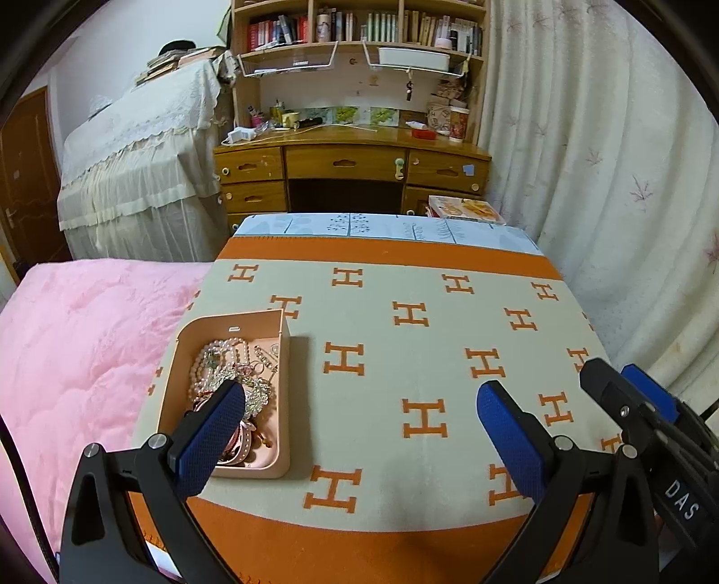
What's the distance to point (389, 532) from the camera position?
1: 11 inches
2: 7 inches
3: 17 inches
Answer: 2
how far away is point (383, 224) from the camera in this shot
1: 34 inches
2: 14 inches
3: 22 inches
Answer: 3
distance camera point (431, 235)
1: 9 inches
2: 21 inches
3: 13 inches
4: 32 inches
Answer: 2
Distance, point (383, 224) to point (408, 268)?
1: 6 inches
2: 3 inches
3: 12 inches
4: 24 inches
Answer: 1
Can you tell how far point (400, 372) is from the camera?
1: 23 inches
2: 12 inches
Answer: 2
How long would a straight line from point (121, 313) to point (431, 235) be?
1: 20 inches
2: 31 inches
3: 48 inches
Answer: 2
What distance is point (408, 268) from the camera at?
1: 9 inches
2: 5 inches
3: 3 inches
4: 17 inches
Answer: 4
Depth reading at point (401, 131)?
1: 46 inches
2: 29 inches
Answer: 1
